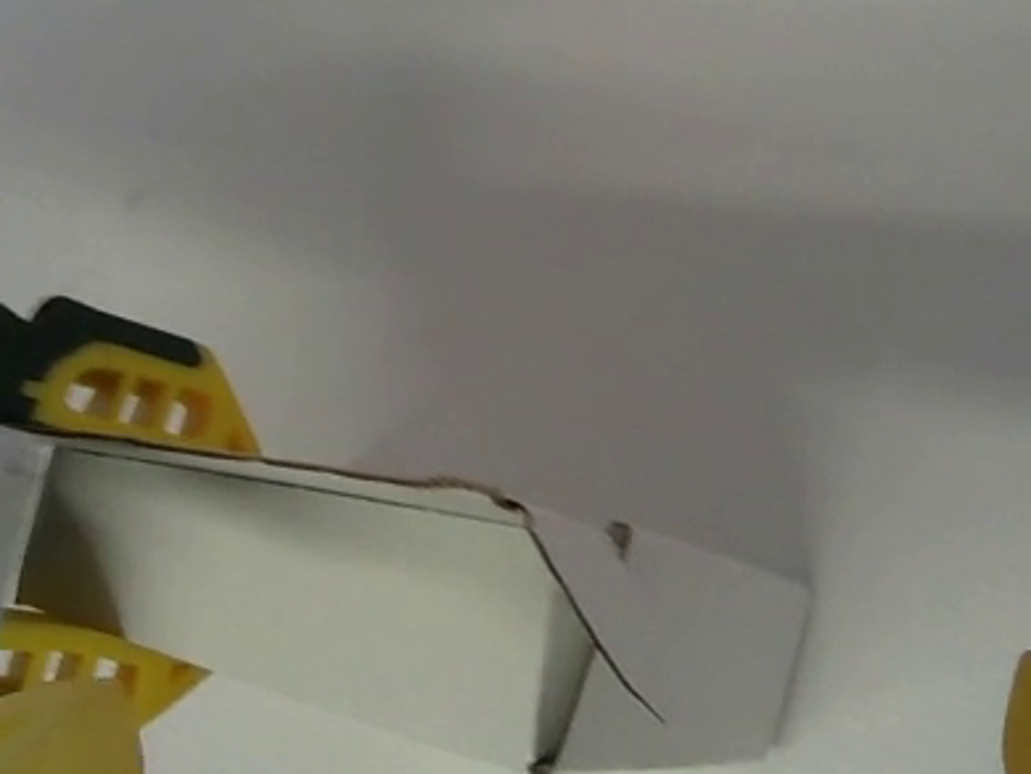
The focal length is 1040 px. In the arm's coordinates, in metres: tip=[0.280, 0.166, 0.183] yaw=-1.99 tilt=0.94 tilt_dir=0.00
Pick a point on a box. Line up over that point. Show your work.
Box: at (413, 603)
Going straight down, the gripper lands at: (925, 704)
Gap right in the picture ≈ -0.051 m
Gap up in the picture ≈ 0.014 m
Picture right, in the arm's axes = (cos(yaw), sin(yaw)) = (cos(-1.99), sin(-1.99)) = (-0.407, -0.913)
Picture up, in the arm's axes = (-sin(yaw), cos(yaw)) = (0.913, -0.407)
Move = gap right × picture right + gap up × picture up = -0.051 × (-0.407, -0.913) + 0.014 × (0.913, -0.407) = (0.034, 0.041) m
New position = tip + move = (0.280, 0.166) + (0.034, 0.041) = (0.314, 0.207) m
Length of the move = √(0.034² + 0.041²) = 0.053 m
Lined up to begin with (within 0.02 m)? 0.053 ≥ 0.02, so no
